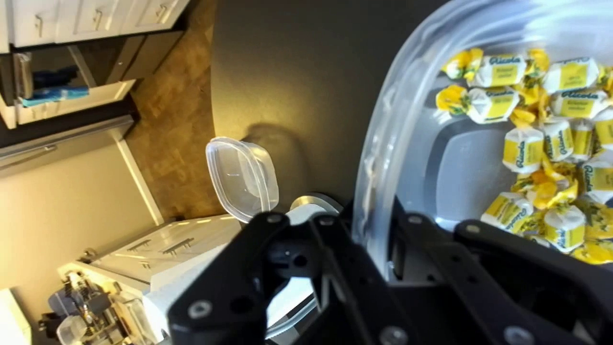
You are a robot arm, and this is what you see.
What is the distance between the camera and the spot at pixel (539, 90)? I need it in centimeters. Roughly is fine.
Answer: That's 17 centimeters.
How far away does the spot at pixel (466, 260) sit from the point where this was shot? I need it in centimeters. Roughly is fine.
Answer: Around 10 centimeters.
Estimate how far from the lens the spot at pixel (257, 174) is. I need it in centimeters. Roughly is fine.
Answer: Looks like 60 centimeters.
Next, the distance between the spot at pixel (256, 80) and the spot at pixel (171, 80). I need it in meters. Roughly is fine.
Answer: Around 1.98 meters.
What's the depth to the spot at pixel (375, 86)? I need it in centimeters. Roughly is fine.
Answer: Close to 43 centimeters.
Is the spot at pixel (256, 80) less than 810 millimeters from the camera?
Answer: Yes
